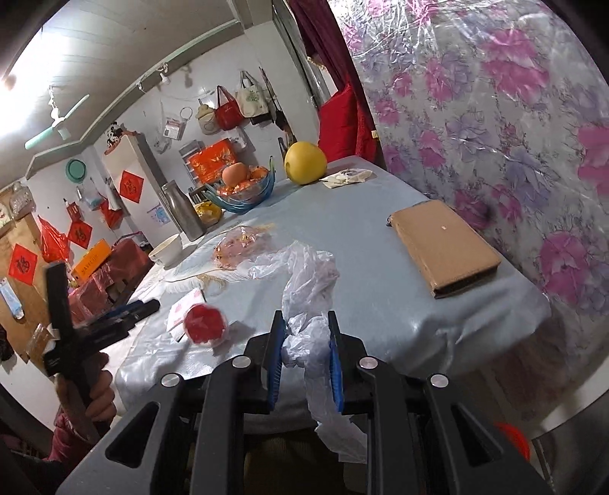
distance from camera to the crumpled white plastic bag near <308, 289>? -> About 12.5cm.
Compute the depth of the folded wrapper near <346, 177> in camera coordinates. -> About 54.4cm.
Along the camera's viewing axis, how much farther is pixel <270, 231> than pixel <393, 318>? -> About 29.4cm.
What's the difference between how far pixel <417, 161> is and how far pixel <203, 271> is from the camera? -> About 9.1cm.
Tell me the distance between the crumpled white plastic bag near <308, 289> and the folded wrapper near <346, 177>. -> About 48.1cm.
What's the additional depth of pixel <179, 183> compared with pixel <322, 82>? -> About 122.0cm.
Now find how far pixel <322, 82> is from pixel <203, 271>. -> About 149.8cm.
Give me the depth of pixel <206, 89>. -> About 194.8cm.
